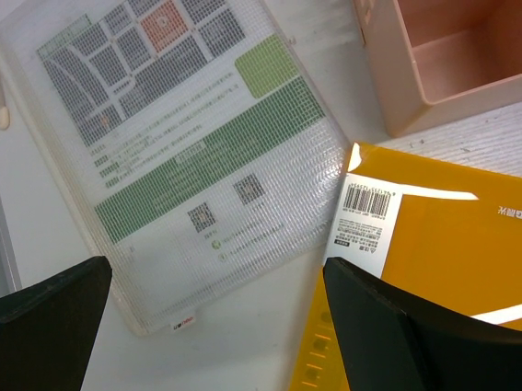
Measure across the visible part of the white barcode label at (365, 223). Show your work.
True size ≈ 4.1 cm
Endpoints: (335, 216), (392, 231)
Size in the image = √((392 − 335)² + (231 − 216)²) = 59 px
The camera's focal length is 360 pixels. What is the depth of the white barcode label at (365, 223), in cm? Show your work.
Distance = focal length × true size / size in the image = 360 × 4.1 / 59 = 25.0 cm
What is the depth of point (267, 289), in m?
0.291
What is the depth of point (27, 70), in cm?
33.1
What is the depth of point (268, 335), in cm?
29.2
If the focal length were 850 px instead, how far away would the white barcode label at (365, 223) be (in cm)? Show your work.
Distance = focal length × true size / size in the image = 850 × 4.1 / 59 = 59.1 cm
